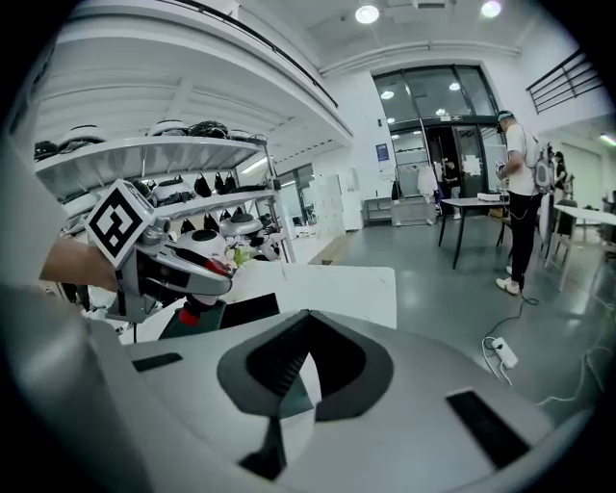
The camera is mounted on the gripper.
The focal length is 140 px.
From the camera, how far is point 359,116?
317 centimetres

Camera-to-point 259,140 range?
108 centimetres

What's the depth of point 368,153 in this frame?
345 centimetres

Depth reading at point 300,281?
46 centimetres

